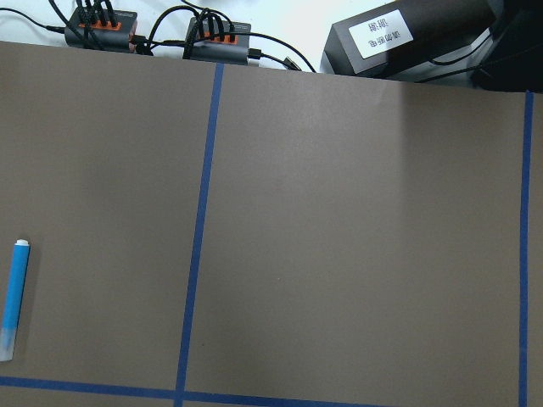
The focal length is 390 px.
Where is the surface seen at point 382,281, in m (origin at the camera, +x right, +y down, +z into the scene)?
(0.132, 0.095, 0.470)

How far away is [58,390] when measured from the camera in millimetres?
436

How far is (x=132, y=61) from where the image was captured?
1.612 feet

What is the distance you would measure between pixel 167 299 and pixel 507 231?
423mm

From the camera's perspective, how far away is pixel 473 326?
0.468 metres

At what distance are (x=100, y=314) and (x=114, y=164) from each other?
17.6 centimetres

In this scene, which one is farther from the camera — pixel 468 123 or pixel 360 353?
pixel 468 123

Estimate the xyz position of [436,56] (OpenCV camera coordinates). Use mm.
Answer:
(240, -212, 570)

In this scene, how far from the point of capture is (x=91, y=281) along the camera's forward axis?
1.489ft

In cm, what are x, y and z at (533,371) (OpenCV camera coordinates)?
(31.2, 20.3, 46.4)

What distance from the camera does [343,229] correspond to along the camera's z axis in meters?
0.476

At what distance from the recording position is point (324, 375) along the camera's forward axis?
452 millimetres

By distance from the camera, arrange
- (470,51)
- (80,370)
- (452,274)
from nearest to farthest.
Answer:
1. (80,370)
2. (452,274)
3. (470,51)

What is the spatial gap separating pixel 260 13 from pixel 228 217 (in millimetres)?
351

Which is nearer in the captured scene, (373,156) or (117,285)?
(117,285)

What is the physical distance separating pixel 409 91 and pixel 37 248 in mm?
493

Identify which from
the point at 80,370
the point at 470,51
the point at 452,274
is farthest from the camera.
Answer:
the point at 470,51

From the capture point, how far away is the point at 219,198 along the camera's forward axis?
47.4cm

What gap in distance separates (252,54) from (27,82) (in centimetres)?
29.8

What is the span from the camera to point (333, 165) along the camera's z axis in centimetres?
48.6

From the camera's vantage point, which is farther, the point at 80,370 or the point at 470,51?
the point at 470,51

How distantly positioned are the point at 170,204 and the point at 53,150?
0.157 m

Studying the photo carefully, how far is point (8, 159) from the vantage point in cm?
46.8
